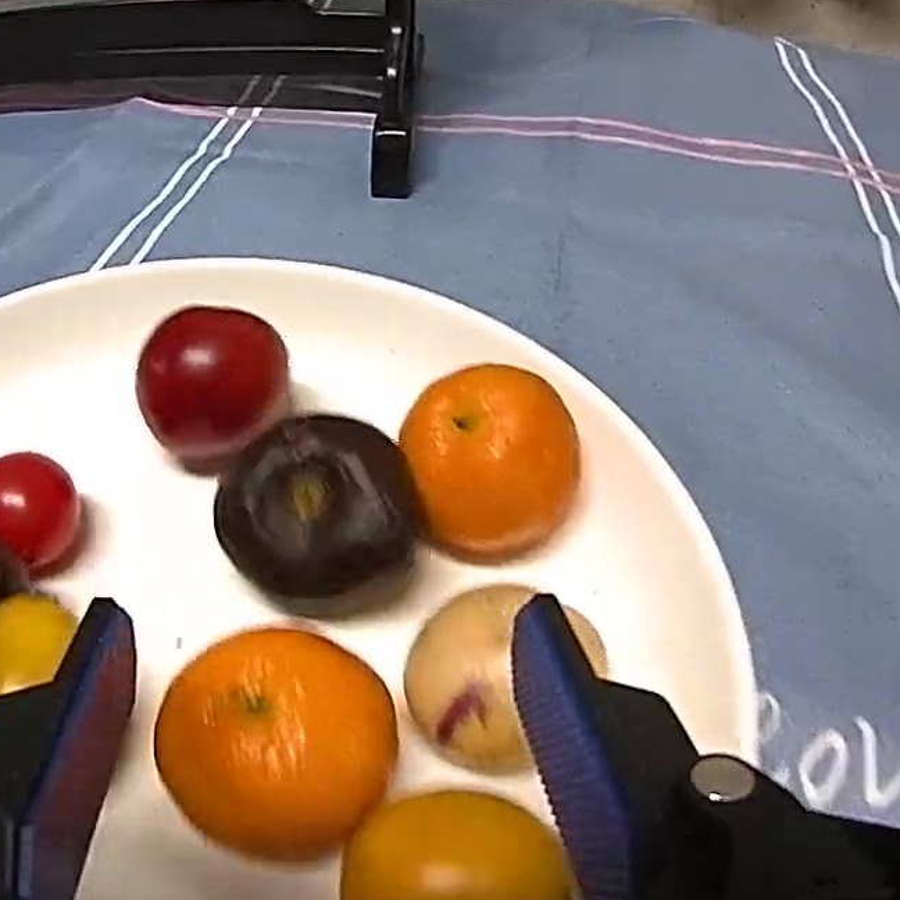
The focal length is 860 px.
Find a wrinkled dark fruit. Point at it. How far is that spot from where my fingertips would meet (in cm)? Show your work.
Where the fingertips would meet: at (336, 636), depth ≈ 12.9 cm
Wrinkled dark fruit: at (321, 511), depth ≈ 18.5 cm
Ahead = object depth - fingertip depth = 18.5 - 12.9 = 5.6 cm
Right of the fingertips ≈ -0.3 cm
Down from the fingertips ≈ -1.2 cm
Straight-line distance = sqrt(ahead^2 + right^2 + down^2) = sqrt(5.6^2 + (-0.3)^2 + (-1.2)^2) = 5.7 cm
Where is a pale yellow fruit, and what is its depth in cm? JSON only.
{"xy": [452, 881], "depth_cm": 11.9}
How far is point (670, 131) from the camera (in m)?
0.367
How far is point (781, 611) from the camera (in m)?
0.187
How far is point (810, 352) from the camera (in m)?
0.252
